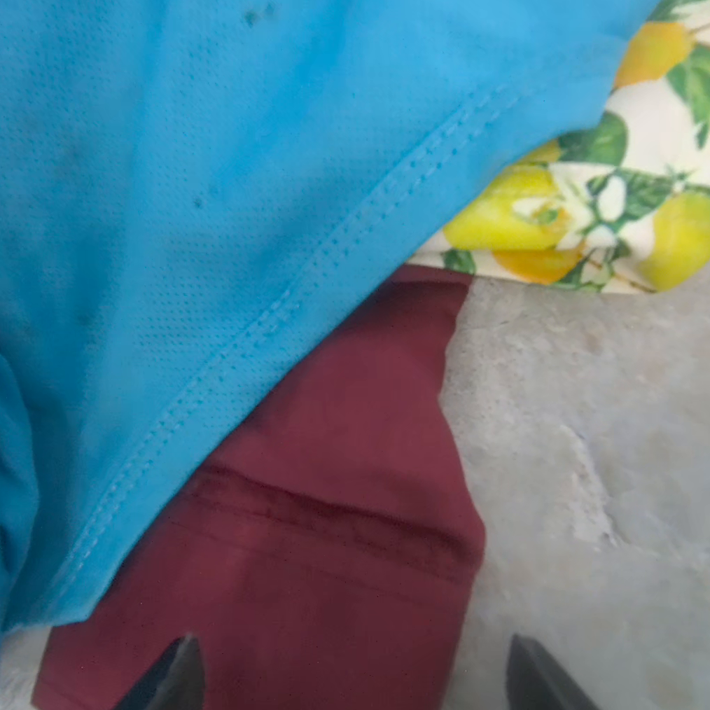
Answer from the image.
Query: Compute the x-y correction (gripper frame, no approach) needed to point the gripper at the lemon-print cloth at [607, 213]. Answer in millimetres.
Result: Go 52 millimetres to the right and 76 millimetres up.
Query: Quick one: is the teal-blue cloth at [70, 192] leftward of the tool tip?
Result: yes
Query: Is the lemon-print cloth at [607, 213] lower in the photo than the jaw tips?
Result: No.
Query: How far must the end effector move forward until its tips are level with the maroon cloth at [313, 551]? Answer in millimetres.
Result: That'd be 16 millimetres.
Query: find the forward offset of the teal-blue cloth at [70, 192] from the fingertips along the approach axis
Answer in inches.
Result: Still 1.9 inches.
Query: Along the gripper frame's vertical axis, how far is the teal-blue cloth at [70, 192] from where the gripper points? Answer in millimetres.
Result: For the arm to point straight at the teal-blue cloth at [70, 192], its up/down shift in the end effector's frame is 78 millimetres up.
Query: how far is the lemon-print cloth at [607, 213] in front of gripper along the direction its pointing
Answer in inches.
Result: About 1.4 inches, forward only.
